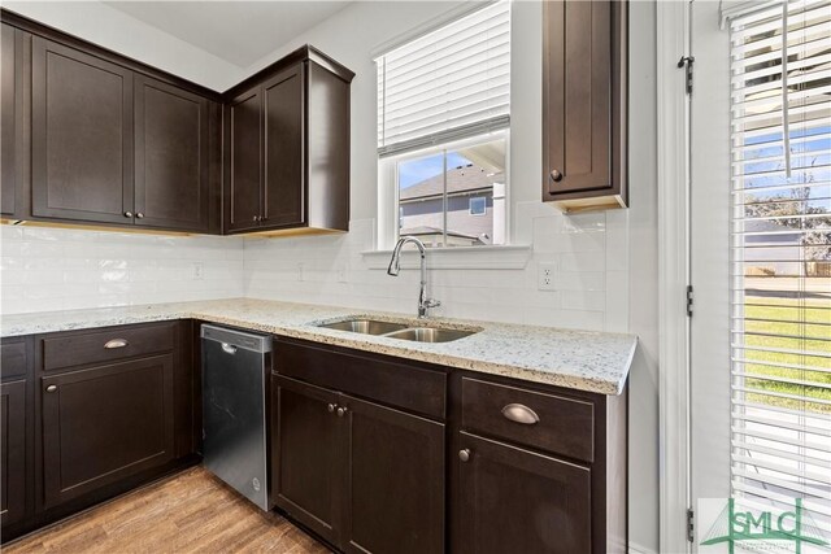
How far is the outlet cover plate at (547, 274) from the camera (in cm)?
160.7
